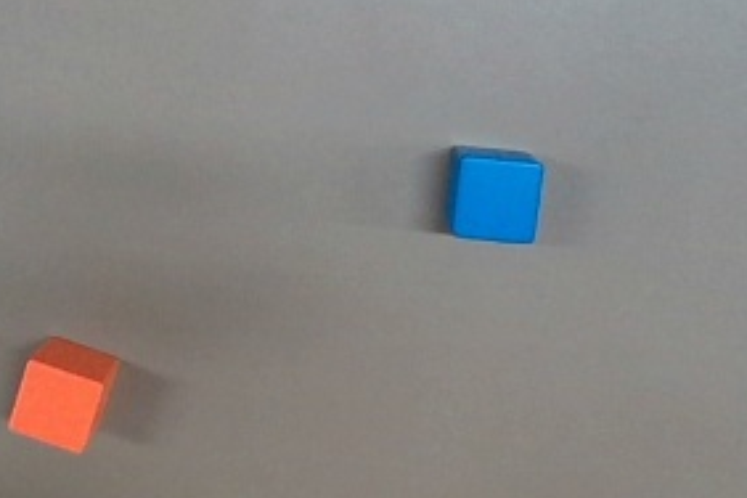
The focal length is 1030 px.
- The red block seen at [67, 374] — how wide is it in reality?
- I'd estimate 5.2 cm.
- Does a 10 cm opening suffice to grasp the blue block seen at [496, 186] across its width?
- yes
